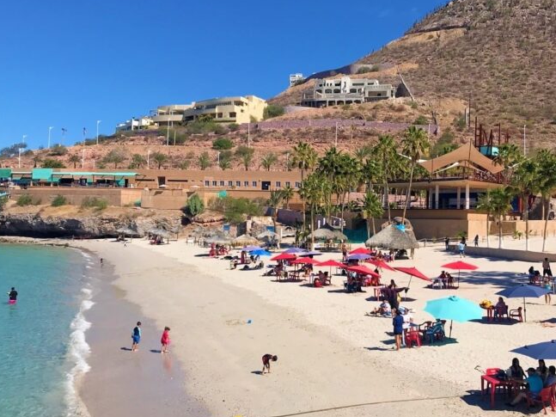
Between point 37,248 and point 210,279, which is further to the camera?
point 37,248

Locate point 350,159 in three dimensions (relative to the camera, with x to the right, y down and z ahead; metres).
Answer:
(6.32, -4.28, 50.63)

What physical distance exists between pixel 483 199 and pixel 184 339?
1338 inches

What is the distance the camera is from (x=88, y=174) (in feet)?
261

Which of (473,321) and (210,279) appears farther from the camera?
(210,279)

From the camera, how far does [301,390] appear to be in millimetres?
12949

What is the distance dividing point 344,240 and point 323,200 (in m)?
7.61

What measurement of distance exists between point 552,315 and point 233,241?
34744 millimetres

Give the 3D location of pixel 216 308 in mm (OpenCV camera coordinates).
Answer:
(-2531, 4101, 24104)

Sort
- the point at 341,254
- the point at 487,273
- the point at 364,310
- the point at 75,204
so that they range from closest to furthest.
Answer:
the point at 364,310 < the point at 487,273 < the point at 341,254 < the point at 75,204

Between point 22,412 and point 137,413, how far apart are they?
2.60 m

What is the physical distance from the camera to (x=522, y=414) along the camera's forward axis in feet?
34.8

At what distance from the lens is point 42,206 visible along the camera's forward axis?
74949mm

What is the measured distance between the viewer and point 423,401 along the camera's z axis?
38.0 ft

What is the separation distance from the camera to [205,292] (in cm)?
2824

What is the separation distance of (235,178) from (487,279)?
5156 cm

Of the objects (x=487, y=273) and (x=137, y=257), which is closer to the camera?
(x=487, y=273)

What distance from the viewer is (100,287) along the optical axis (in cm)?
3307

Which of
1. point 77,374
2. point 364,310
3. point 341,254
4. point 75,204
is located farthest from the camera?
point 75,204

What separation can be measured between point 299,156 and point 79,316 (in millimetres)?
31030

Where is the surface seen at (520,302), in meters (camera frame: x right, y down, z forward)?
(8.91, 3.45, 20.95)

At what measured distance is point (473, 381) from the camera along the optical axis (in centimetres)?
1257

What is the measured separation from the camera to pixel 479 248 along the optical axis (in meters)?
36.0
